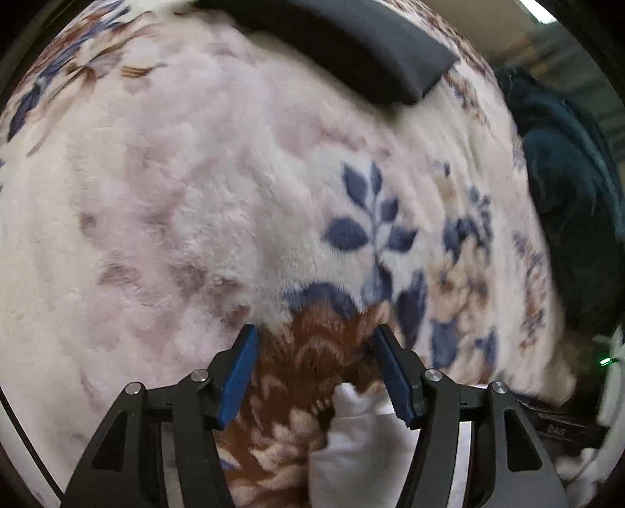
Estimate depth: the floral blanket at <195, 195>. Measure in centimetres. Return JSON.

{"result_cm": 9.6}

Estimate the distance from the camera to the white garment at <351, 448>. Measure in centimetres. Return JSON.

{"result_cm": 9.4}

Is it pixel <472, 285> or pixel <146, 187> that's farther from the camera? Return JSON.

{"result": "pixel <472, 285>"}

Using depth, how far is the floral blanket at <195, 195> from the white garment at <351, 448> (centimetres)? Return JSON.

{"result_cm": 15.0}

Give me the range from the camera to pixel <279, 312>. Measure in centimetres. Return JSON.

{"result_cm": 10.8}

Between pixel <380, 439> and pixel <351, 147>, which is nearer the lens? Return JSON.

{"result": "pixel <380, 439>"}

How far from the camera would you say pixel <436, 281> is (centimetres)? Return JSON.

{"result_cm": 16.0}

